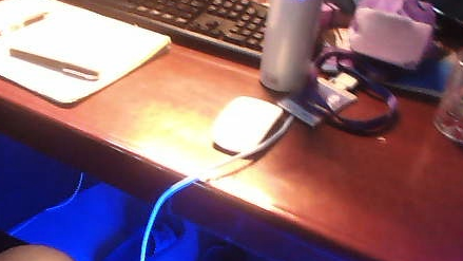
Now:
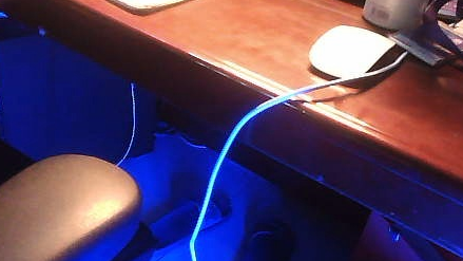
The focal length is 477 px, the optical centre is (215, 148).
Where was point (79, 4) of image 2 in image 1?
[12, 103]
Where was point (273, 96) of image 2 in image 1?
[184, 177]
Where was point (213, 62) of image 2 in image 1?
[132, 149]
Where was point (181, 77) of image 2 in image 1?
[108, 162]
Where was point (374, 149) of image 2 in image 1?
[263, 215]
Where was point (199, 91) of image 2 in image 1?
[124, 172]
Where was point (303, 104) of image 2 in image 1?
[208, 182]
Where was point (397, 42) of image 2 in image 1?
[284, 108]
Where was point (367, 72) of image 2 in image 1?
[259, 143]
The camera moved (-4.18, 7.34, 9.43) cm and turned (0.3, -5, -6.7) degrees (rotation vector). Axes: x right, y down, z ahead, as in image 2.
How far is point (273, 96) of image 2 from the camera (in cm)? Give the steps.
Same point in image 1: (184, 177)
Lens distortion: small
Without the rotation = (184, 177) rotated by (-0.3, 5, 6.7) degrees = (222, 178)
Parallax in y = 178 - 96 = 82 px
Pixels from centre = 178 - 148 = 30 px
Depth = (focal length × move down - pixels from centre × move ahead) / parallax = (477 × 7.34 - 30 × 9.43) / 82 = (3501.18 - 282.9) / 82 = 3218.28 / 82 = 39.2 cm
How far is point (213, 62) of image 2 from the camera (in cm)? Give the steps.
Same point in image 1: (132, 149)
Lens distortion: small
Without the rotation = (132, 149) rotated by (-0.3, 5, 6.7) degrees = (175, 144)
Parallax in y = 144 - 62 = 82 px
Pixels from centre = 144 - 148 = -4 px
Depth = (focal length × move down - pixels from centre × move ahead) / parallax = (477 × 7.34 - (-4) × 9.43) / 82 = (3501.18 - (-37.72)) / 82 = 3538.9 / 82 = 43.2 cm
